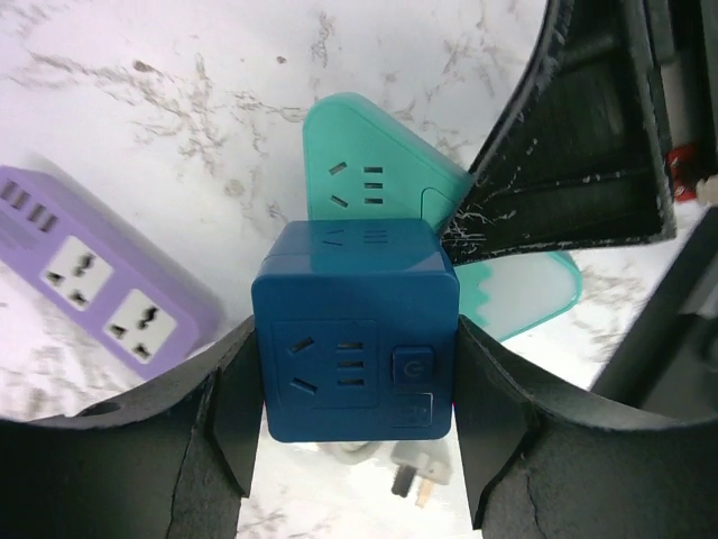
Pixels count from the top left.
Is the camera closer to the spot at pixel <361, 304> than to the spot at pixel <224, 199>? Yep
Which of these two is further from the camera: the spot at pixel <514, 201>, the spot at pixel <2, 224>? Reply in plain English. Of the spot at pixel <514, 201> and the spot at pixel <2, 224>, the camera is farther from the spot at pixel <2, 224>.
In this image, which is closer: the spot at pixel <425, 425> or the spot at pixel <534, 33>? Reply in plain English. Of the spot at pixel <425, 425> and the spot at pixel <534, 33>, the camera is closer to the spot at pixel <425, 425>.
